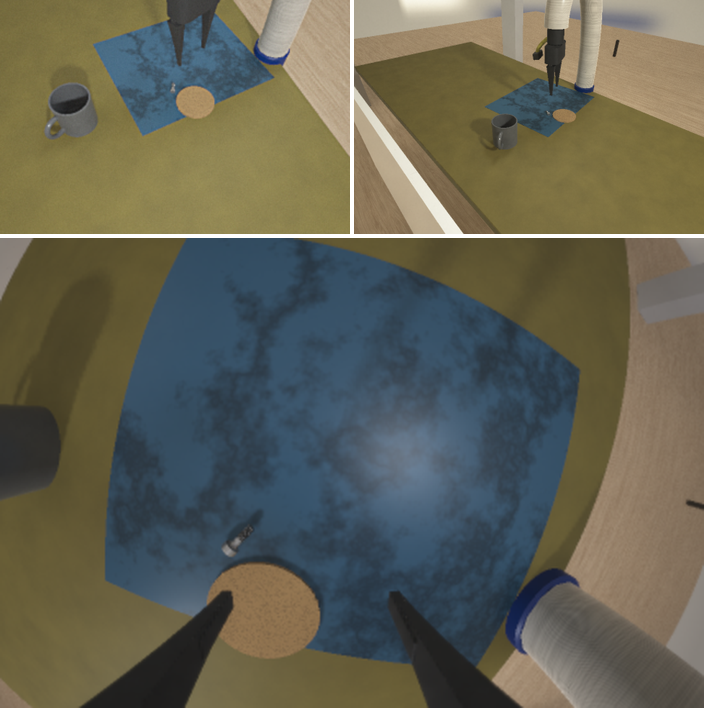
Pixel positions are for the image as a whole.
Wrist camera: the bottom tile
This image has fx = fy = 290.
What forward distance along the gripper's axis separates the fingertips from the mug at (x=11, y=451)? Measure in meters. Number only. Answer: 0.014
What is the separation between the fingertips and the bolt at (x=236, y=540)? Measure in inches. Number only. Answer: 3.4
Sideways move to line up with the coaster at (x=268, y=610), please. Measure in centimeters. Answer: left by 3.4
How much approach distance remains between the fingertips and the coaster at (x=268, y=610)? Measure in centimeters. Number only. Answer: 7.6
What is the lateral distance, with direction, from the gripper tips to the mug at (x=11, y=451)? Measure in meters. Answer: left by 0.219
